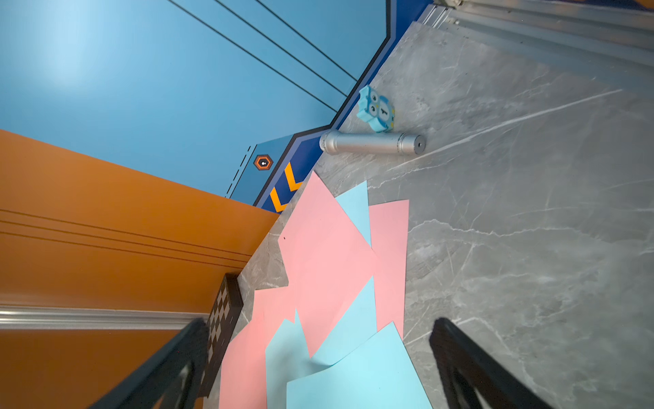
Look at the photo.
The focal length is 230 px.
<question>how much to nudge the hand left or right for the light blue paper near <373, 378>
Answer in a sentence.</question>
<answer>The left/right gap between the gripper fingers and the light blue paper near <373, 378> measures 0.068 m right.</answer>
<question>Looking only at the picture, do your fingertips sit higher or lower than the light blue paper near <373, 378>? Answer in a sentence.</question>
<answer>In the picture, the fingertips appear higher than the light blue paper near <373, 378>.</answer>
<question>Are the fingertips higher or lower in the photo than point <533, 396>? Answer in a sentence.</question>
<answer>The fingertips are higher in the photo.</answer>
